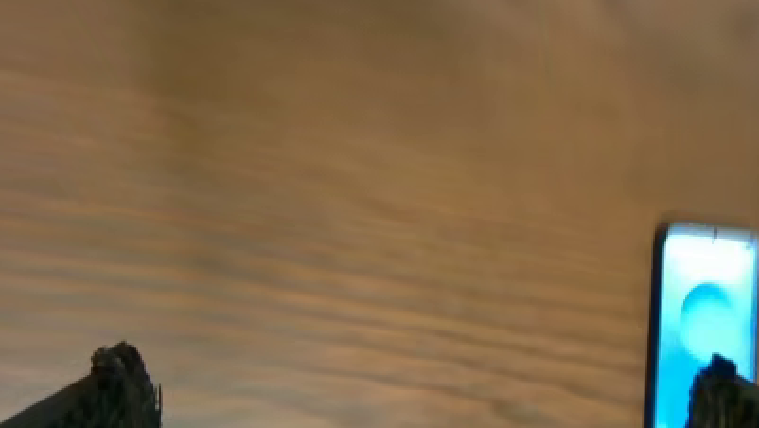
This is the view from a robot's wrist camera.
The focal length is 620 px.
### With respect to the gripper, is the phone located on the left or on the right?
right

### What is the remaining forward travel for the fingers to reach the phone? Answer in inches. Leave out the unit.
9.3

